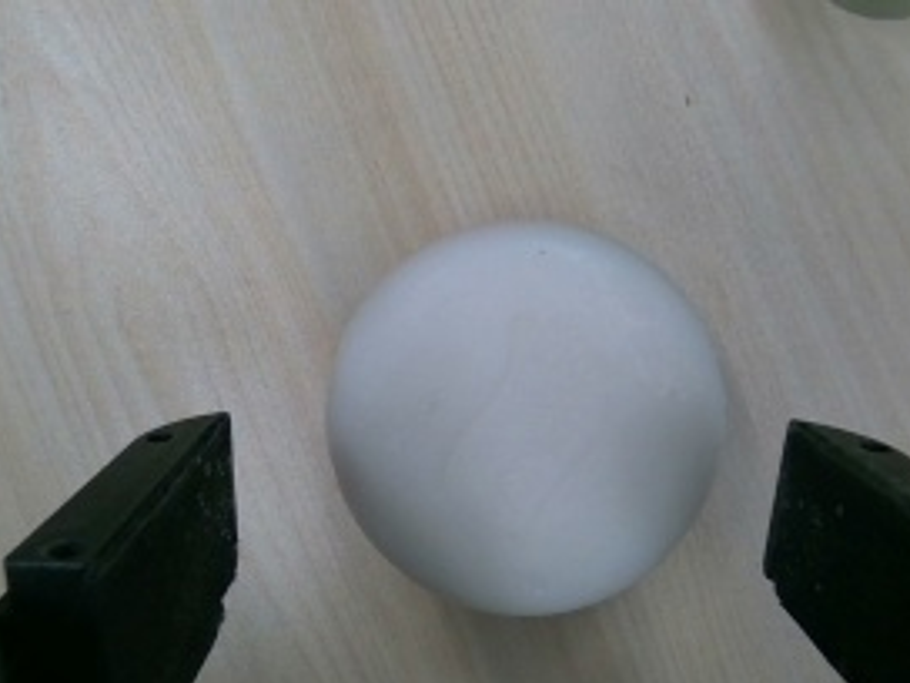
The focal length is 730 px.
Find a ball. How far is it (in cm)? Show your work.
Pixel: (526, 413)
Endpoints: (387, 278), (664, 555)
Apparent span = √((664 - 387)² + (555 - 278)²) = 392 px
True span ≈ 6.4 cm
Distance = focal length × true span / apparent span = 730 × 6.4 / 392 = 11.9 cm
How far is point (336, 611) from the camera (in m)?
0.16
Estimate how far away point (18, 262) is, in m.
0.15
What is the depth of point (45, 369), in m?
0.15
